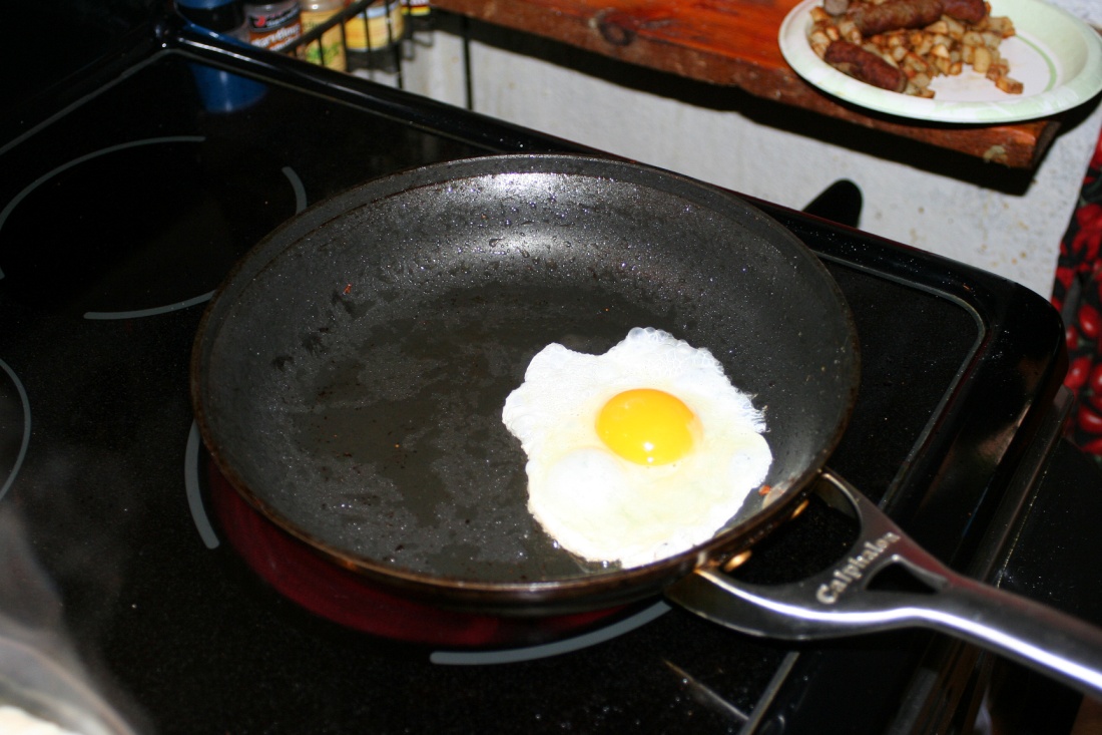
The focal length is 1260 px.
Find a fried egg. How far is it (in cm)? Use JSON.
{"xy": [636, 447], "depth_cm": 50.7}
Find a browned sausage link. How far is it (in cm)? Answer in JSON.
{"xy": [864, 66], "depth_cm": 74.6}
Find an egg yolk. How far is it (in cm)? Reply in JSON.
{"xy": [648, 426], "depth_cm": 51.2}
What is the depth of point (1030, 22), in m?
0.814
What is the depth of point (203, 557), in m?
0.481
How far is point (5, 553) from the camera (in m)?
0.485
